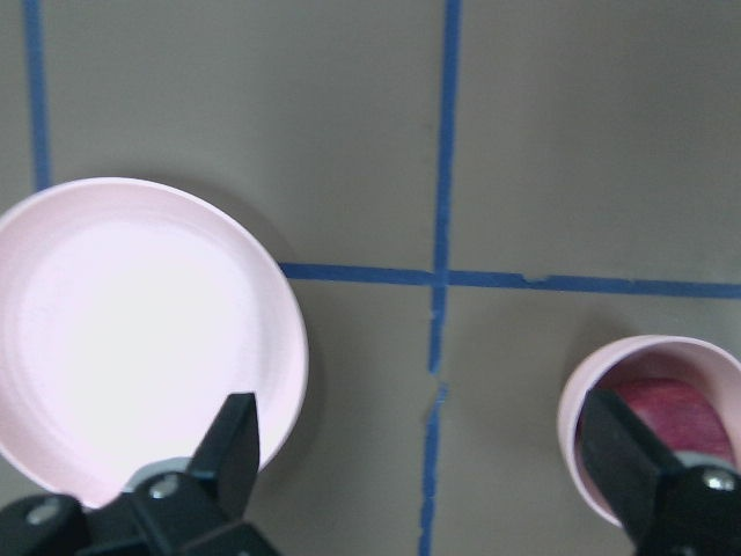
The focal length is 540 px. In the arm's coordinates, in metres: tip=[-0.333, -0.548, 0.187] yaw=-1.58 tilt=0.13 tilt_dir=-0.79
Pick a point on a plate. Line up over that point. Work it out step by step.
Plate: at (145, 307)
Going straight down, the gripper lands at: (377, 303)
Offset right in the image ~ -0.143 m
Offset up in the image ~ 0.001 m
Image right, in the arm's axes = (cos(yaw), sin(yaw)) = (cos(-1.58), sin(-1.58)) = (-0.009, -1.000)
Image up, in the arm's axes = (-sin(yaw), cos(yaw)) = (1.000, -0.009)
Move = offset right * image right + offset up * image up = -0.143 * (-0.009, -1.000) + 0.001 * (1.000, -0.009) = (0.002, 0.143) m
Target = tip + move = (-0.333, -0.548) + (0.002, 0.143) = (-0.331, -0.405) m
Length of the move = sqrt(0.002**2 + 0.143**2) = 0.143 m
Already lined up (within 0.02 m)? 0.143 >= 0.02, so no
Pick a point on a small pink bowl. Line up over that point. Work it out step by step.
Small pink bowl: at (696, 361)
Going straight down, the gripper lands at: (377, 303)
Offset right in the image ~ 0.196 m
Offset up in the image ~ -0.037 m
Image right, in the arm's axes = (cos(yaw), sin(yaw)) = (cos(-1.58), sin(-1.58)) = (-0.009, -1.000)
Image up, in the arm's axes = (-sin(yaw), cos(yaw)) = (1.000, -0.009)
Move = offset right * image right + offset up * image up = 0.196 * (-0.009, -1.000) + (-0.037) * (1.000, -0.009) = (-0.039, -0.196) m
Target = tip + move = (-0.333, -0.548) + (-0.039, -0.196) = (-0.372, -0.744) m
Length of the move = sqrt((-0.039)**2 + (-0.196)**2) = 0.200 m
Already lined up (within 0.02 m)? 0.200 >= 0.02, so no
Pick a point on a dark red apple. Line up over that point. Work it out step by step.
Dark red apple: at (669, 405)
Going straight down, the gripper lands at: (377, 303)
Offset right in the image ~ 0.165 m
Offset up in the image ~ -0.055 m
Image right, in the arm's axes = (cos(yaw), sin(yaw)) = (cos(-1.58), sin(-1.58)) = (-0.009, -1.000)
Image up, in the arm's axes = (-sin(yaw), cos(yaw)) = (1.000, -0.009)
Move = offset right * image right + offset up * image up = 0.165 * (-0.009, -1.000) + (-0.055) * (1.000, -0.009) = (-0.056, -0.165) m
Target = tip + move = (-0.333, -0.548) + (-0.056, -0.165) = (-0.389, -0.713) m
Length of the move = sqrt((-0.056)**2 + (-0.165)**2) = 0.174 m
Already lined up (within 0.02 m)? 0.174 >= 0.02, so no
